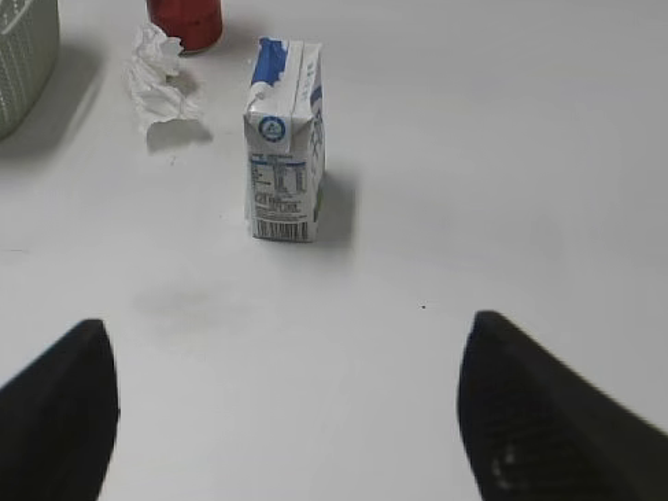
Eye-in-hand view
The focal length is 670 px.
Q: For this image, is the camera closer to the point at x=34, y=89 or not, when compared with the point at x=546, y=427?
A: No.
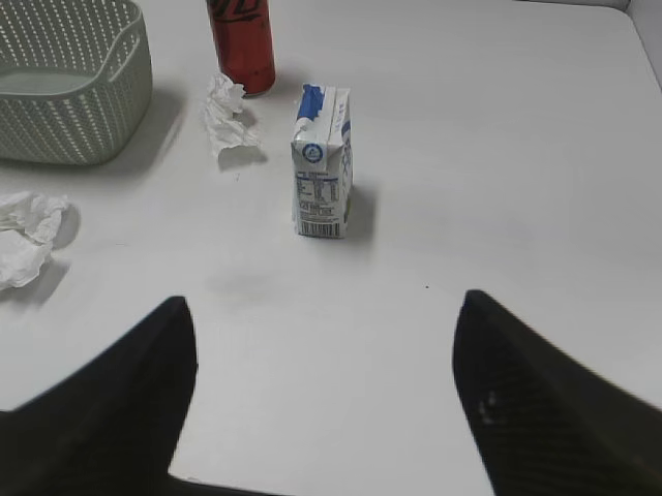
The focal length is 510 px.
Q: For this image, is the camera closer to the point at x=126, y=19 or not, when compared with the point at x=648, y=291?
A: No.
